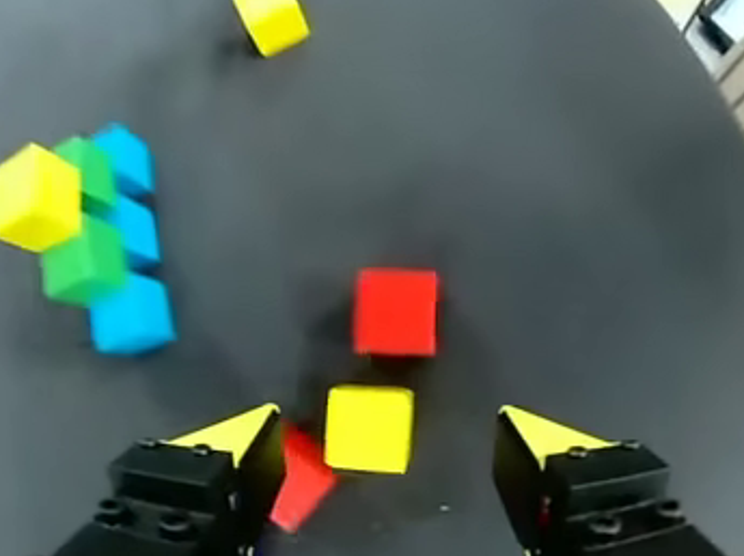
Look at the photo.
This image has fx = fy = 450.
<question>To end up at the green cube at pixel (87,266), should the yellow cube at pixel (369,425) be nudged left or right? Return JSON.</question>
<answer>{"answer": "left"}</answer>
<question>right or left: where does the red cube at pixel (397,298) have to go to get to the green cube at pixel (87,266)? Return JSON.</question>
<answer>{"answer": "left"}</answer>
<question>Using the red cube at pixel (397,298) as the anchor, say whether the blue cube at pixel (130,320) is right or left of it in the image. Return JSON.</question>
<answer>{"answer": "left"}</answer>
